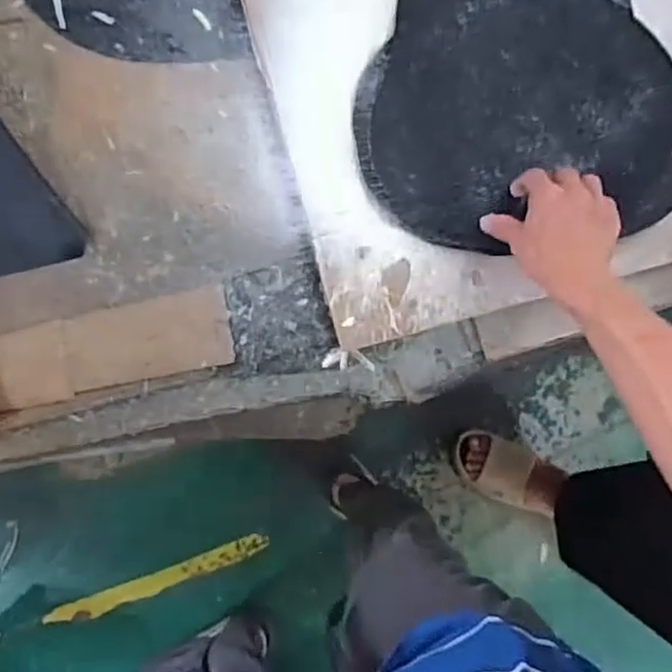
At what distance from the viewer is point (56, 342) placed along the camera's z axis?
590mm

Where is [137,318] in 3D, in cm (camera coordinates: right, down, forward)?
(-20.0, -1.9, 61.1)

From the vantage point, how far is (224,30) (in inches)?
25.20

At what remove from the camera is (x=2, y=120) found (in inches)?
22.04

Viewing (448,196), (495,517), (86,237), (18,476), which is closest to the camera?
(86,237)

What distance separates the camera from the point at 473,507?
1413 mm

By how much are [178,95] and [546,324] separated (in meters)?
0.464

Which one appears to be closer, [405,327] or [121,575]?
[405,327]

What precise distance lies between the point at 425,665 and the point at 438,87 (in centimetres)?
53.6

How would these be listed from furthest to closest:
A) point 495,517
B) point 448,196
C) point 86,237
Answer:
point 495,517 > point 448,196 > point 86,237

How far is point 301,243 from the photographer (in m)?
0.650

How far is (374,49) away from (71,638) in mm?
1224

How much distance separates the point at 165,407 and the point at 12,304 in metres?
0.182

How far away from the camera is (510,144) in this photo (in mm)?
670

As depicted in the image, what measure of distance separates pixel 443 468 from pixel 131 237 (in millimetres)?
999

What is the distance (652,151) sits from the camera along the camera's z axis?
69.3 cm

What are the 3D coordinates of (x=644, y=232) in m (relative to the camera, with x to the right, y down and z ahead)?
(0.328, -0.113, 0.703)

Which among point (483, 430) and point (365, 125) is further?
point (483, 430)

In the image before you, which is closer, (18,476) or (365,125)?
(365,125)

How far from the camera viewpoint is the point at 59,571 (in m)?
1.270

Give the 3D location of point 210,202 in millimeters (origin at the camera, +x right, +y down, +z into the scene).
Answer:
(-131, -139, 631)

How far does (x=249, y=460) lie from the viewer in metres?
1.376

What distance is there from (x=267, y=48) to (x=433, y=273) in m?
0.298
